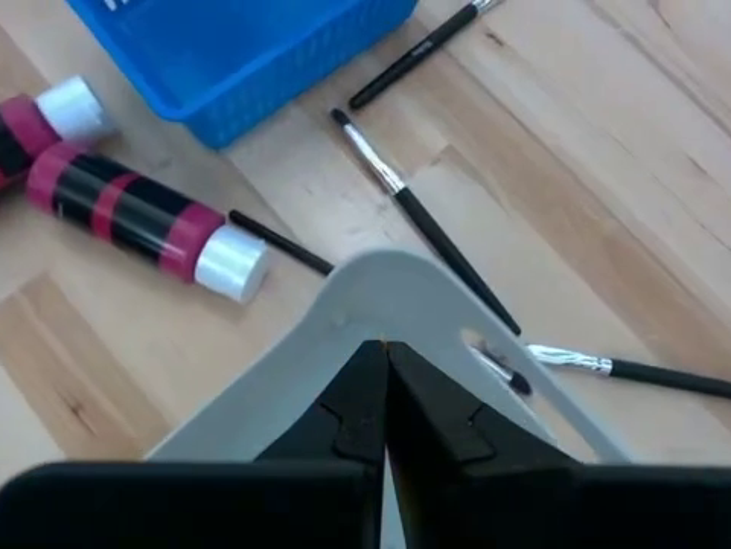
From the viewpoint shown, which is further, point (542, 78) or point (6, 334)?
point (542, 78)

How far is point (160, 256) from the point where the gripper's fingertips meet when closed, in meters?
0.12

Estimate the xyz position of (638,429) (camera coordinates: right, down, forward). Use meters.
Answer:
(0.119, 0.068, 0.221)

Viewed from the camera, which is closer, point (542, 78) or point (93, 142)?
point (93, 142)

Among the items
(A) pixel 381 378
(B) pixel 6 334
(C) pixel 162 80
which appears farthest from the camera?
(C) pixel 162 80

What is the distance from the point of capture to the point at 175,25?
0.24 metres

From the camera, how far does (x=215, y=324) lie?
215 millimetres

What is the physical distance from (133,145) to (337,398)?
0.670 ft

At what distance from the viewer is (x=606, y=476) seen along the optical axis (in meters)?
0.04

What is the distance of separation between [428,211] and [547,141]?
0.234 ft

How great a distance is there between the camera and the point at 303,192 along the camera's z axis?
232mm

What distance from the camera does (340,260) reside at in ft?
0.74

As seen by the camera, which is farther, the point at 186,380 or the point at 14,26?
the point at 14,26

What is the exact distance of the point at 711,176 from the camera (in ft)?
0.83

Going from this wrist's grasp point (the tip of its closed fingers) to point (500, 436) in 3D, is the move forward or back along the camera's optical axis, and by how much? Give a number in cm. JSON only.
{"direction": "back", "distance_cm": 4.4}

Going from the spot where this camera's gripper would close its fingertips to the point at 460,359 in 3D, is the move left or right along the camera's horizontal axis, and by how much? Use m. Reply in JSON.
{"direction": "right", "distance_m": 0.035}

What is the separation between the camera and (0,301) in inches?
8.22

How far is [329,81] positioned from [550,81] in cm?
11.3

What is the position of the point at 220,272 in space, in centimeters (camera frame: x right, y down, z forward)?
(-5.8, -0.1, 19.3)

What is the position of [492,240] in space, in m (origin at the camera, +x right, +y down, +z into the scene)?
(0.059, -0.016, 0.235)

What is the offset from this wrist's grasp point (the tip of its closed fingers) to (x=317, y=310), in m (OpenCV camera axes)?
(-0.022, -0.007, 0.063)

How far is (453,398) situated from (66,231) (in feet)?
0.69

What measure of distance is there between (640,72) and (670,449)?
0.18m

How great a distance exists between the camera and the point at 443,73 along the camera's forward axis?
0.25 m

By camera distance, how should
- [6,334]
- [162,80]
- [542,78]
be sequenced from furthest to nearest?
1. [542,78]
2. [162,80]
3. [6,334]

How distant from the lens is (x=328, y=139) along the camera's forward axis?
23.9 centimetres
